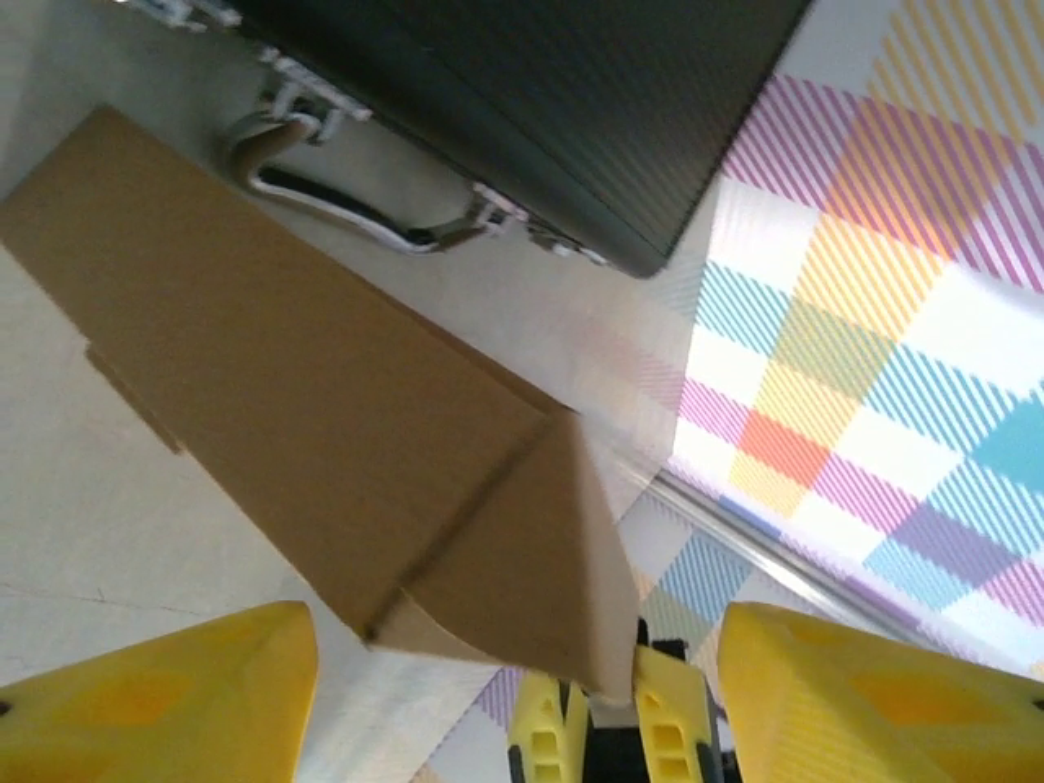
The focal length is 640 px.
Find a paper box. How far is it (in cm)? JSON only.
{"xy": [310, 376], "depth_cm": 10.4}
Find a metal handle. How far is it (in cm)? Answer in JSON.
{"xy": [351, 204], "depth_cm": 21.4}
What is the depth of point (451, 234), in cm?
24.8
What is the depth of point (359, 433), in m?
0.097
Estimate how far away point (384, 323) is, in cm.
10.4
